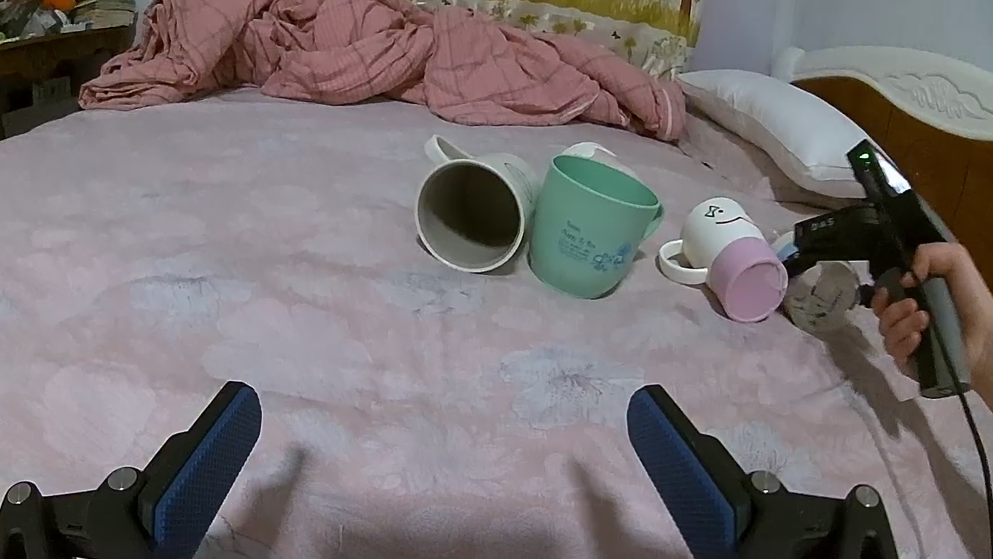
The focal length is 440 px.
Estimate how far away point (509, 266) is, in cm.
33.2
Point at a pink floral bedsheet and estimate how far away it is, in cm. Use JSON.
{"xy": [441, 523], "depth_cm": 13.2}
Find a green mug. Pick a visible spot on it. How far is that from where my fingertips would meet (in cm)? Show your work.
Where the fingertips would meet: at (440, 374), depth ~ 13.1 cm
Green mug: at (594, 212), depth ~ 27.7 cm
Forward = object depth - fingertip depth = 27.7 - 13.1 = 14.6 cm
Right of the fingertips ~ 10.2 cm
Down from the fingertips ~ -6.6 cm
Total distance = sqrt(forward**2 + right**2 + down**2) = sqrt(14.6**2 + 10.2**2 + (-6.6)**2) = 19.0 cm
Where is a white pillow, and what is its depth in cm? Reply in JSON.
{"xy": [806, 136], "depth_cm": 60.3}
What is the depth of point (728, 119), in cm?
87.2
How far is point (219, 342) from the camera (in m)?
0.20
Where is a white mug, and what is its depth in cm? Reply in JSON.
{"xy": [472, 203], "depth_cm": 36.8}
